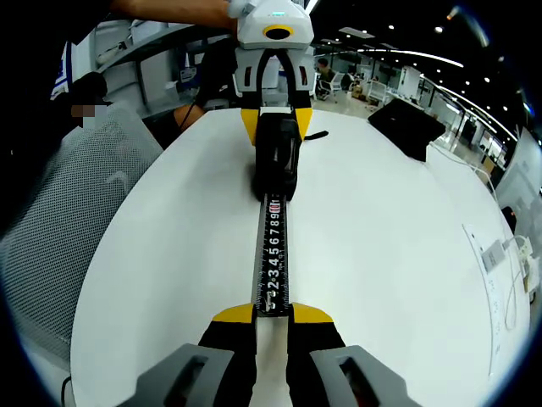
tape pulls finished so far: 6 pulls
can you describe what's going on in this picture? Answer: two grippers with yellow and black fingers face each other over a white table, with a black measuring tape stretched between them. there's a mesh chair on the left, and an office-like space with ceiling lights and people in the background.
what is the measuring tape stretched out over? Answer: the white tabletop
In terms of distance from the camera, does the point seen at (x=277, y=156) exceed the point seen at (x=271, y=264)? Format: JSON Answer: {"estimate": true}
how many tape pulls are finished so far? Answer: 6 pulls
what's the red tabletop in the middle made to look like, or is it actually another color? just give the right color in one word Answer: white
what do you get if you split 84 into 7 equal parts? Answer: each part is 12.
